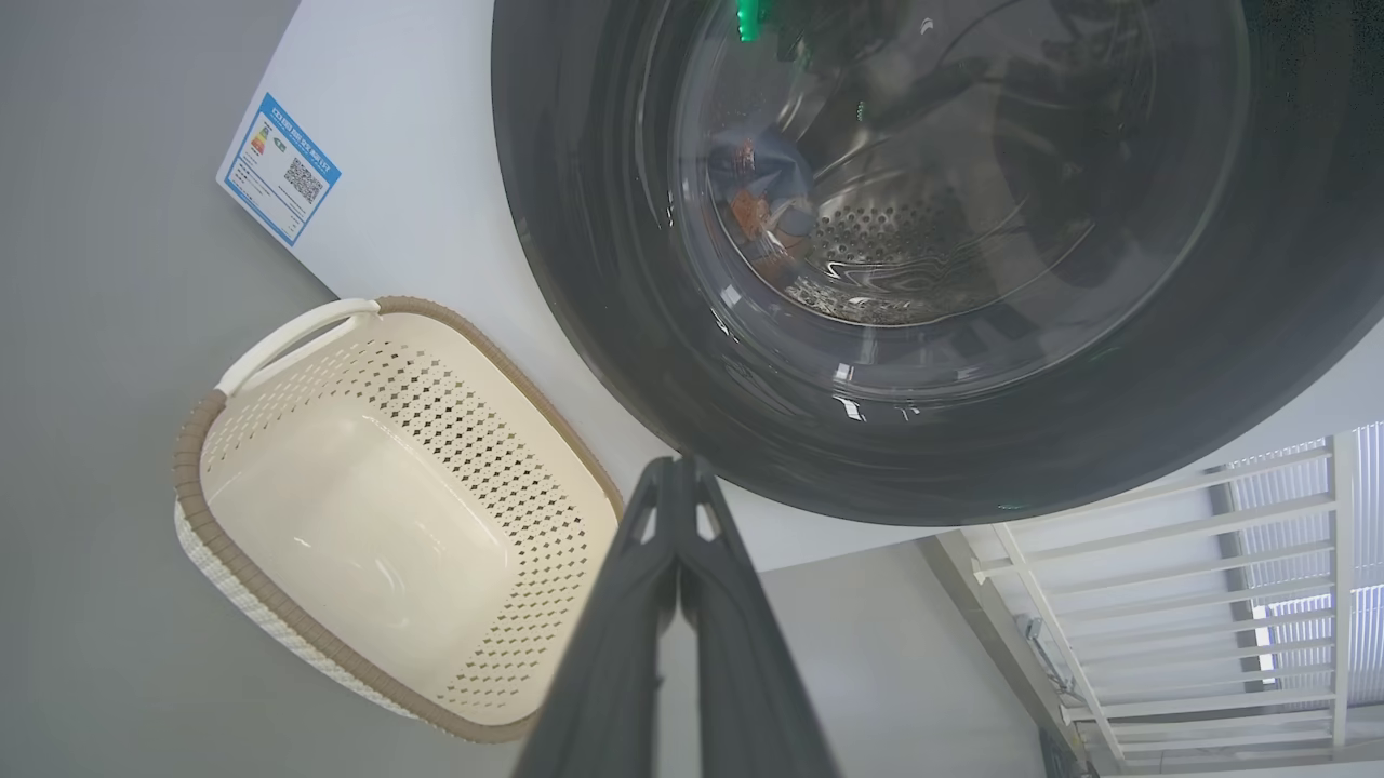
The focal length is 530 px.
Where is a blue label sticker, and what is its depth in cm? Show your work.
Pixel: (280, 166)
Endpoints: (242, 136), (318, 207)
Apparent span = sqrt((318 - 242)**2 + (207 - 136)**2) = 104 px
Real span ~ 7.1 cm
Depth = focal length * real span / apparent span = 530 * 7.1 / 104 = 36.2 cm
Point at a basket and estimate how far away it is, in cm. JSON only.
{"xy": [455, 411], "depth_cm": 45.7}
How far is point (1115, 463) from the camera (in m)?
0.33
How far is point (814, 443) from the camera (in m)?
0.38
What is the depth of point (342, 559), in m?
0.41
